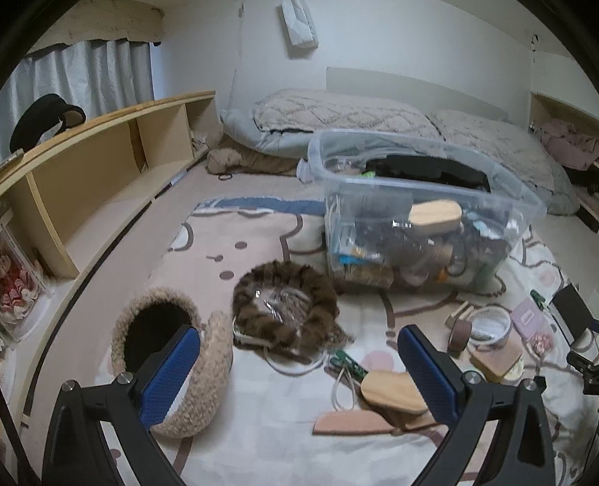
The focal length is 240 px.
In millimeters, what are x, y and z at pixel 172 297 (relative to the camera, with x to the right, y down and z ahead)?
(-143, 60, 235)

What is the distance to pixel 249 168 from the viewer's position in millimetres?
788

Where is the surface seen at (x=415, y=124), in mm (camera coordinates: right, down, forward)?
(415, -435, 704)

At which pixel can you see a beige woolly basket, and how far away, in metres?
(211, 375), 0.162 metres

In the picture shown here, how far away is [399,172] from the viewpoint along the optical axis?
340 millimetres

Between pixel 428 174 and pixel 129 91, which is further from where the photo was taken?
pixel 129 91

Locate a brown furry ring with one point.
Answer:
[287,304]

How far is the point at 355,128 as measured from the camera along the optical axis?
71.8 cm

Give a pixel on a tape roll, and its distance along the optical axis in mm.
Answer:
(488, 327), 252 mm

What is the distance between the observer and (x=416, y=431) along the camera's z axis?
176 millimetres

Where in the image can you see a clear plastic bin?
(415, 211)

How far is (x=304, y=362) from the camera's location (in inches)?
10.49

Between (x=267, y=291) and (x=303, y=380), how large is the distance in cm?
13.6

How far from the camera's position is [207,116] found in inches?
41.84

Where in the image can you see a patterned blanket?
[260, 439]

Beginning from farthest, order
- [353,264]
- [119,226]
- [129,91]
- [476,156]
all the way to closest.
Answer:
[129,91]
[119,226]
[476,156]
[353,264]

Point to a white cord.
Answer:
[296, 373]

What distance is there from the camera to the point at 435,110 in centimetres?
93.6

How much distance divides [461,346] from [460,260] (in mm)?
136

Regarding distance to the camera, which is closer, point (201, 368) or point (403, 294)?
point (201, 368)

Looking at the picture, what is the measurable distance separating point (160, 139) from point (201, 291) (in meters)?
0.82

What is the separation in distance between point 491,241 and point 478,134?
778 millimetres

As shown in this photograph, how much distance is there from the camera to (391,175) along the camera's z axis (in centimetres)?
34.4
